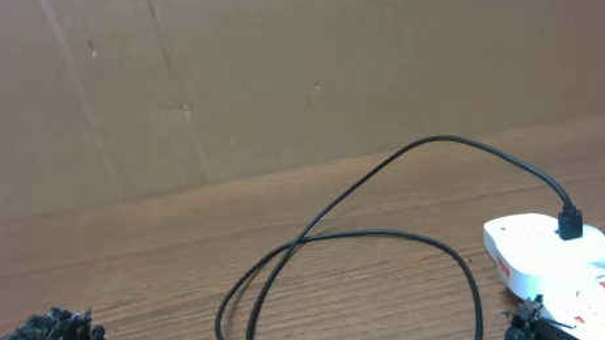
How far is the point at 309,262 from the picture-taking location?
0.427 meters

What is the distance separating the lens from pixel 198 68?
23.35 inches

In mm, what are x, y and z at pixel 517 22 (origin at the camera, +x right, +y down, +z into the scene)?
(289, -197, 570)

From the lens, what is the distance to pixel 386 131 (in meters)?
0.631

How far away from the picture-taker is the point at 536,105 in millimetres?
617

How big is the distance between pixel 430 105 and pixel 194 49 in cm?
34.1

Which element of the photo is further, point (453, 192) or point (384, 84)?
point (384, 84)

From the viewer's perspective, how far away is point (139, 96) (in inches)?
23.93

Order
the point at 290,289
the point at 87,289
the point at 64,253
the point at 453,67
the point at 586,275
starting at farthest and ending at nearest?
the point at 453,67
the point at 64,253
the point at 87,289
the point at 290,289
the point at 586,275

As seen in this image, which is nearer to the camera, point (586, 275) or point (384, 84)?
point (586, 275)

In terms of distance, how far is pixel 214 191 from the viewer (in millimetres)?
628

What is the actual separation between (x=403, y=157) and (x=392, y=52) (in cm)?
14.5

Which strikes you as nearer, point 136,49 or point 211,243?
point 211,243

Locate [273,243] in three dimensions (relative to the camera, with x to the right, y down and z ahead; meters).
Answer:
(-0.032, 0.082, 0.470)

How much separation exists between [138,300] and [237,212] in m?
0.169

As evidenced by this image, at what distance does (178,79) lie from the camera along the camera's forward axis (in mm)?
599

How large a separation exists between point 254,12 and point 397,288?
397mm

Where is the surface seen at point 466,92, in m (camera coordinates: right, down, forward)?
(0.235, -0.111, 0.608)

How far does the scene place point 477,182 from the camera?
0.500m

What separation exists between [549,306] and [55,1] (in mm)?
645

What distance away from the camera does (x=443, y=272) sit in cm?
37.4

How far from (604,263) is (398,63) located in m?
0.382

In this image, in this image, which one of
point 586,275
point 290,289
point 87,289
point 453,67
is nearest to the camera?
point 586,275
